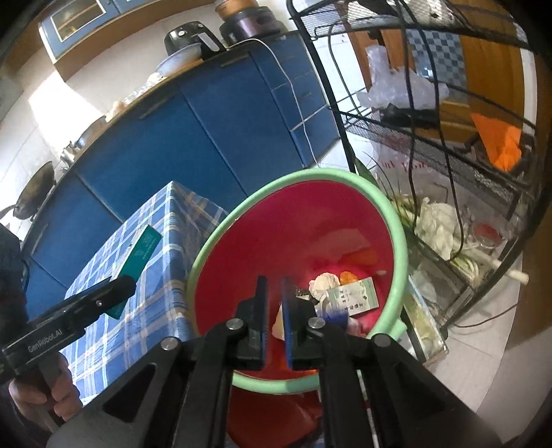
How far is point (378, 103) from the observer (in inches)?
12.01

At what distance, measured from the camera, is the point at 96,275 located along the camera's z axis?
340 millimetres

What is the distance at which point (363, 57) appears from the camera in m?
0.695

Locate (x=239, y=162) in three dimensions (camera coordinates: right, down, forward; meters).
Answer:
(-0.150, -0.287, 0.885)

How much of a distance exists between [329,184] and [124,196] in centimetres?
69.7

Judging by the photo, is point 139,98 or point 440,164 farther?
point 139,98

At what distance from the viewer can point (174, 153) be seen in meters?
0.683

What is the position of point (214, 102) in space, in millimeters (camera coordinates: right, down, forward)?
(-237, -499, 706)

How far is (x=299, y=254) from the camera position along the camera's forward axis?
36.4 centimetres

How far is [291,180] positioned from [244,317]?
20.9 centimetres

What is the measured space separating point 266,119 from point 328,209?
795mm

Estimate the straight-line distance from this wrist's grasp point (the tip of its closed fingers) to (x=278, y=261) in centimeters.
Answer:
23.0

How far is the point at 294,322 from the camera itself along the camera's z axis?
8.1 cm

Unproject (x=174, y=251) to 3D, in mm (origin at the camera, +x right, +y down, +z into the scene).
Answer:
(-127, 30, 248)

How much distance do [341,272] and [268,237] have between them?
17.5 cm

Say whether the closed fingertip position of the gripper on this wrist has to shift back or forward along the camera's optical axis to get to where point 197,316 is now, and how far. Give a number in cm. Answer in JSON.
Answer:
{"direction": "forward", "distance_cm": 7.8}

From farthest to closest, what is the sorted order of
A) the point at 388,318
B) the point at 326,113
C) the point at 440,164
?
the point at 326,113 > the point at 440,164 > the point at 388,318

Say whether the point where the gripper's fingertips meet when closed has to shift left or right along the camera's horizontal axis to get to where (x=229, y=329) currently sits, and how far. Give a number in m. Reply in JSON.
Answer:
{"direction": "left", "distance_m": 0.018}

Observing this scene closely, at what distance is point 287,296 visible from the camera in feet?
0.324

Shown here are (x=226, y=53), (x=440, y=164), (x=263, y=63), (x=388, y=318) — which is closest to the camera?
(x=388, y=318)

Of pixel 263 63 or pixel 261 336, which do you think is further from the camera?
pixel 263 63

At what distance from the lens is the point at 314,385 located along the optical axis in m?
0.120

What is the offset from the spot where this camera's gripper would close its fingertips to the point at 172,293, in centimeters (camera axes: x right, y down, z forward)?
(-10.5, 3.1, 6.4)

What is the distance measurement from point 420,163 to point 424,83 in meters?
0.158

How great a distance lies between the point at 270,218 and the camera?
30.7cm

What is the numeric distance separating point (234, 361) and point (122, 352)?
214 millimetres

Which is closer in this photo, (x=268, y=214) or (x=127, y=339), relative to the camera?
(x=127, y=339)
